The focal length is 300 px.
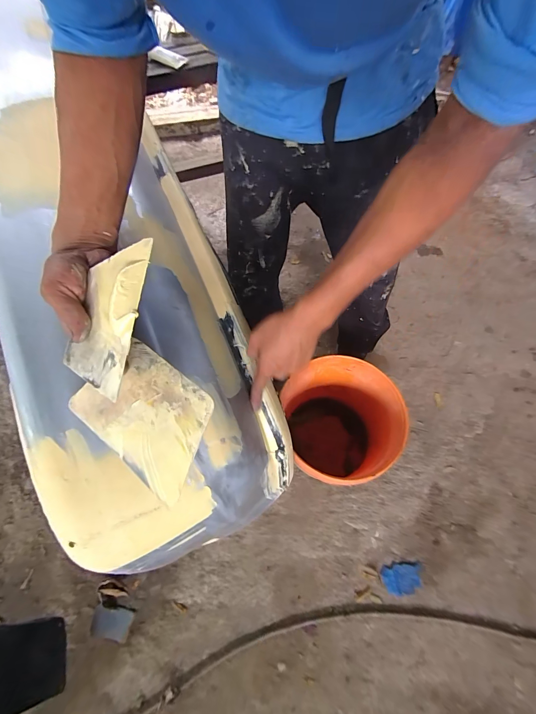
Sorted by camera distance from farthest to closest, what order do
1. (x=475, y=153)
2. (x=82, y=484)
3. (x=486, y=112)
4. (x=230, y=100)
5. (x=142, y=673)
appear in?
(x=142, y=673) → (x=230, y=100) → (x=82, y=484) → (x=475, y=153) → (x=486, y=112)

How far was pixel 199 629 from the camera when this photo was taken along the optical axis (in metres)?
0.824

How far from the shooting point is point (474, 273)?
1.314 meters

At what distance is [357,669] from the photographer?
31.13 inches

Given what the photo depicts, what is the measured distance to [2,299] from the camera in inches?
13.14

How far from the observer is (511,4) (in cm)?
18.2

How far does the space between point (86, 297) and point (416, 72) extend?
547mm

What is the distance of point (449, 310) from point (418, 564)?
35.99 inches

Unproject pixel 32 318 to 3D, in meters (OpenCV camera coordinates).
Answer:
(-0.264, -0.043, 0.334)

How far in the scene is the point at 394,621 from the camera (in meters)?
0.831

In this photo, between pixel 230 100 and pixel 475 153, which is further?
pixel 230 100

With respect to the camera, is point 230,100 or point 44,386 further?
point 230,100

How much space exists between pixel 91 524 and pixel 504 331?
138.3 centimetres

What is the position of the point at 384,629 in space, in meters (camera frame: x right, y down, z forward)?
(0.323, 0.753, 0.825)

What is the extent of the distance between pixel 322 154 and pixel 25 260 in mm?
477

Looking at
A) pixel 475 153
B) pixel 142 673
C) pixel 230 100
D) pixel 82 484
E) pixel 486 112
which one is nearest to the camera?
pixel 486 112

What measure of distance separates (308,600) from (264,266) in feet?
3.027

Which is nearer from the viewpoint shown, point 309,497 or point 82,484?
point 82,484

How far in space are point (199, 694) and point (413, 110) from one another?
134.5 cm

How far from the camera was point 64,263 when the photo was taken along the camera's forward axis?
0.289 metres

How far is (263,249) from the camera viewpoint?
63.0cm

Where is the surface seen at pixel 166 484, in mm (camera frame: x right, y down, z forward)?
(-86, 108, 252)

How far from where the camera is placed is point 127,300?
0.836ft
